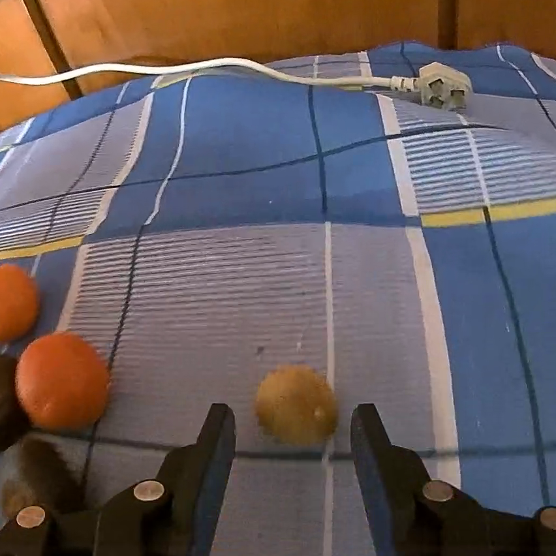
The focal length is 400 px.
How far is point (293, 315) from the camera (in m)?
0.156
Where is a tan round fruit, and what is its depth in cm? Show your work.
Pixel: (296, 405)
Opposite edges: (254, 405), (338, 405)
Size in the image = 338 − 254 = 84 px
Real size ≈ 2.6 cm
Depth = focal length × real size / size in the image = 400 × 2.6 / 84 = 12.4 cm
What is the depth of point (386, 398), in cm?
13.3
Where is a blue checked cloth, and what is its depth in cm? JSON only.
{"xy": [530, 309], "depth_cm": 14.2}
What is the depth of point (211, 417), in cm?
10.5
